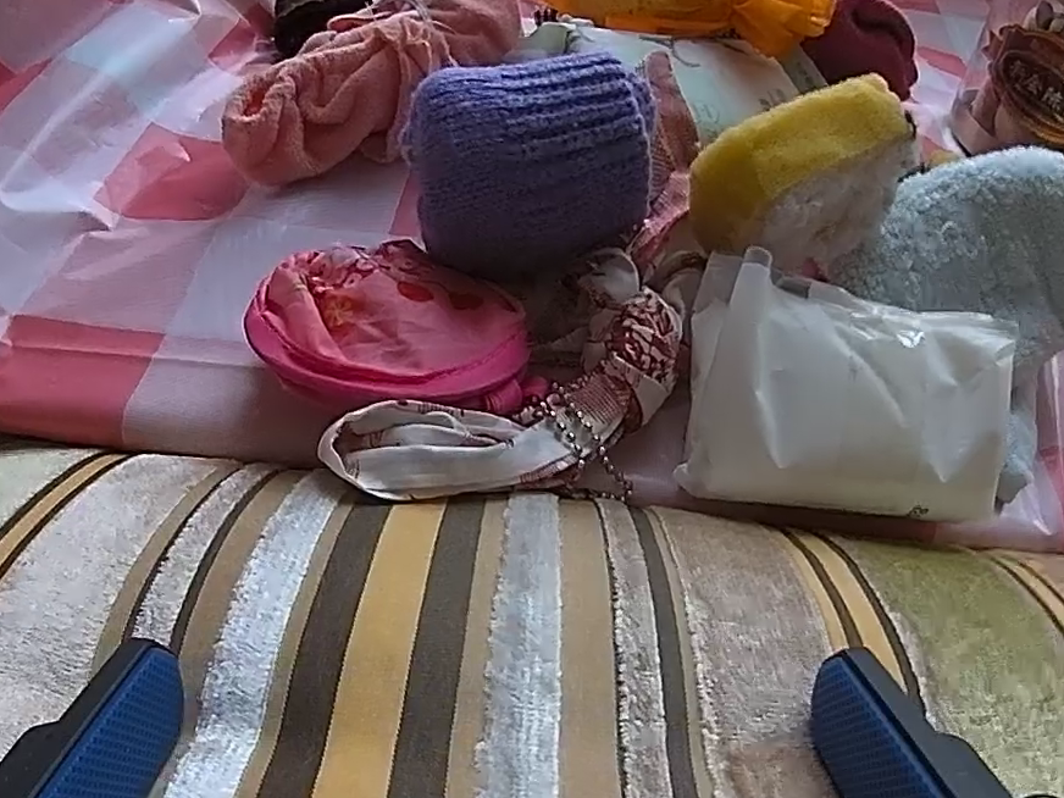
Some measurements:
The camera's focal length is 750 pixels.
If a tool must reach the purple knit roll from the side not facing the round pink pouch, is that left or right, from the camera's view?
right
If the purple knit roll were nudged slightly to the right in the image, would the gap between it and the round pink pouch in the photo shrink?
no
